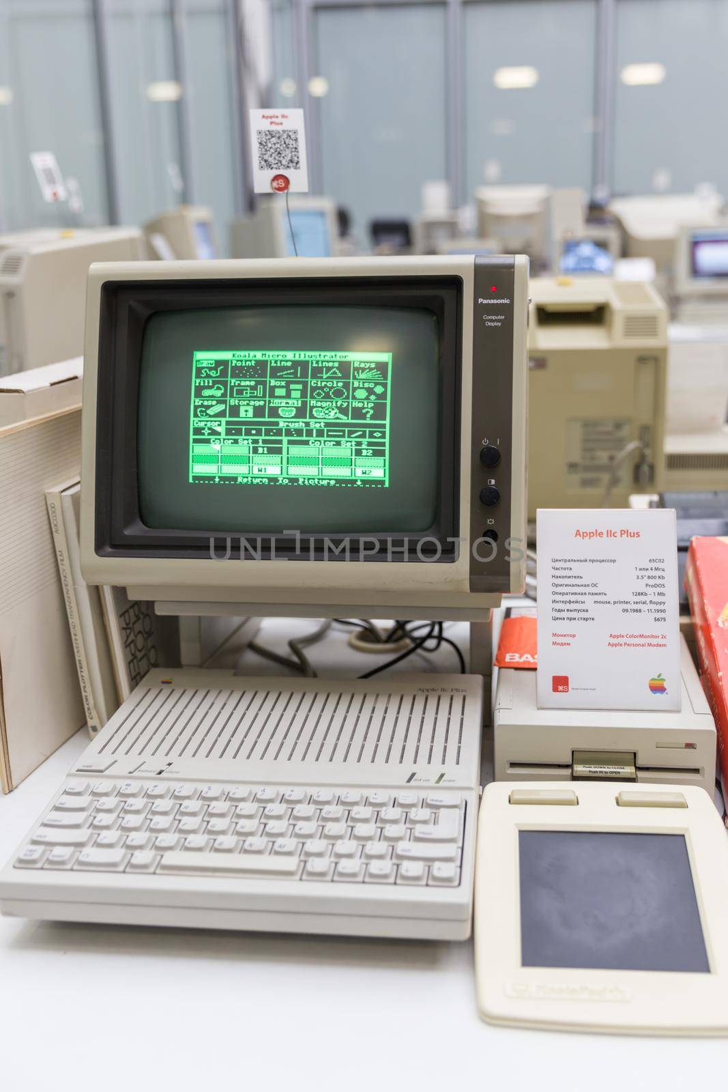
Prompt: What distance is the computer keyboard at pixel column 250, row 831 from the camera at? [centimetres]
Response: 101.3 centimetres

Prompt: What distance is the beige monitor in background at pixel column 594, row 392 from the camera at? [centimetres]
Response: 163.7 centimetres

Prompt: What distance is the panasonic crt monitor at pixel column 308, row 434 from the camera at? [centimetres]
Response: 115.8 centimetres

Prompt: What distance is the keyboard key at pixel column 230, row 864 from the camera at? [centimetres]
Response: 98.6 centimetres

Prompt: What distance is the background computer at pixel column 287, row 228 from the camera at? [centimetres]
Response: 350.3 centimetres

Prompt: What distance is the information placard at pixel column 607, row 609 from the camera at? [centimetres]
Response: 110.0 centimetres

